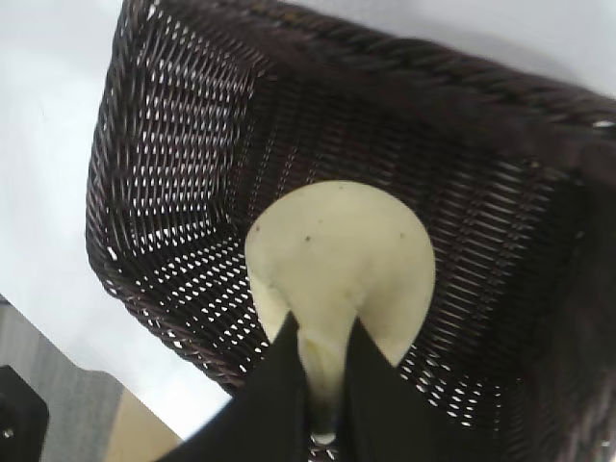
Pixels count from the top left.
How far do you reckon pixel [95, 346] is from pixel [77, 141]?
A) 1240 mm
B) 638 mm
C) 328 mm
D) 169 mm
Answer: D)
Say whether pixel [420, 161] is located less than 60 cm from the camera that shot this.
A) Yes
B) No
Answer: A)
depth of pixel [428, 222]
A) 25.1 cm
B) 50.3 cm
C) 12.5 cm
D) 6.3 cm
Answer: A)
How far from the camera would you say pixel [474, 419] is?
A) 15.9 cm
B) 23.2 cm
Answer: B)
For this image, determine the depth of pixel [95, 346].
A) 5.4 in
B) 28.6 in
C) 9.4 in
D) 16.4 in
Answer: D)
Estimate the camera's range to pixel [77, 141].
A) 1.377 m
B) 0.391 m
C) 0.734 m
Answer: B)
